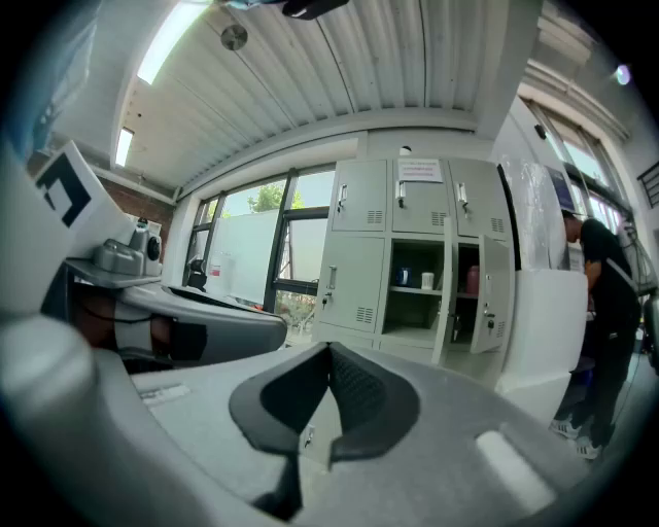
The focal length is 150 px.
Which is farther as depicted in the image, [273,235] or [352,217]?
[273,235]

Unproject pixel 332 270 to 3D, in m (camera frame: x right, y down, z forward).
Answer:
(0.008, 0.030, 0.736)

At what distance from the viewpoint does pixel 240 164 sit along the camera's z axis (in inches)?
78.85

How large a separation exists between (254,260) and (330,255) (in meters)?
1.621

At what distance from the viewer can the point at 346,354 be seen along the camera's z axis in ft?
0.293

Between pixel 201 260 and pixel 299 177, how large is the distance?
5.778 ft

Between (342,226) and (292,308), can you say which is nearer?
(342,226)

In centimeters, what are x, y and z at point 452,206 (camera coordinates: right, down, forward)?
(55.4, -26.1, 57.6)

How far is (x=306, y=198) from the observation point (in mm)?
1848

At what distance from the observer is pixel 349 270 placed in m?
0.706

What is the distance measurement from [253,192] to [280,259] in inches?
57.00

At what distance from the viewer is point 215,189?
2.576m

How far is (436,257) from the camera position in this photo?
77.2 centimetres

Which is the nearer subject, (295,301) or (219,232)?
(295,301)

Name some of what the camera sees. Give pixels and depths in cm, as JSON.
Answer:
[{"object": "white cup", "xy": [426, 280], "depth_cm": 63.4}, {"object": "blue cup", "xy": [404, 275], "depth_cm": 66.7}]

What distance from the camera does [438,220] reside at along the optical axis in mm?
595

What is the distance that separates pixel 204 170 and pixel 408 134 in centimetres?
349.2

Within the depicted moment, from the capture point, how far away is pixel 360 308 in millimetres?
659
